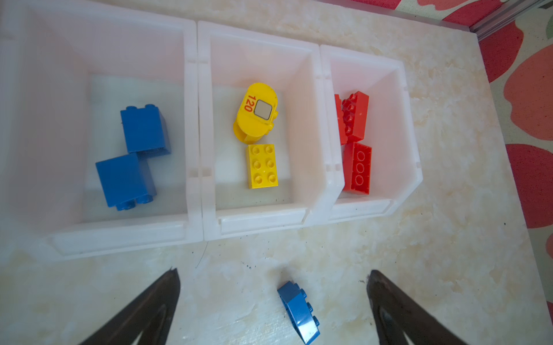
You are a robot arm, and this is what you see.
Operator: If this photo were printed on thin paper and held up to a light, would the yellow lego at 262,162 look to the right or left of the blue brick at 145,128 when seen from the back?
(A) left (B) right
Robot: A
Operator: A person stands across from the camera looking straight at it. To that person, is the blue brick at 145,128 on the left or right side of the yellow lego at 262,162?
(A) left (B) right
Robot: B
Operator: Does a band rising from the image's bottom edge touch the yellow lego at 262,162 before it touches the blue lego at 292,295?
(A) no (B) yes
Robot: A
